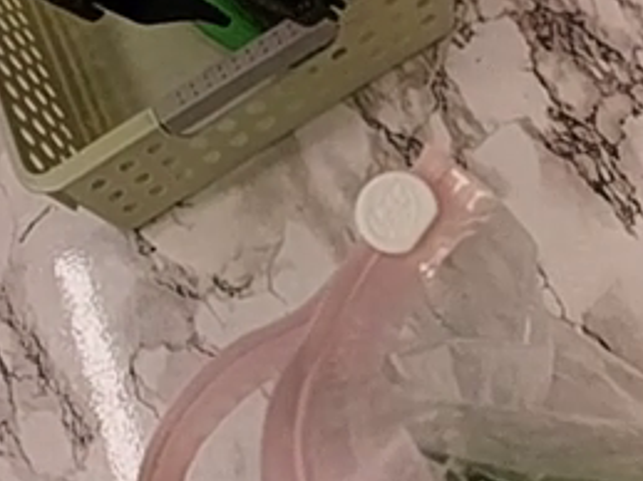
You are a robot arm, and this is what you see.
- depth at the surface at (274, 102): 37 centimetres
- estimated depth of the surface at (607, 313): 34 centimetres
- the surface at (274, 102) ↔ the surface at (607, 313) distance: 17 centimetres
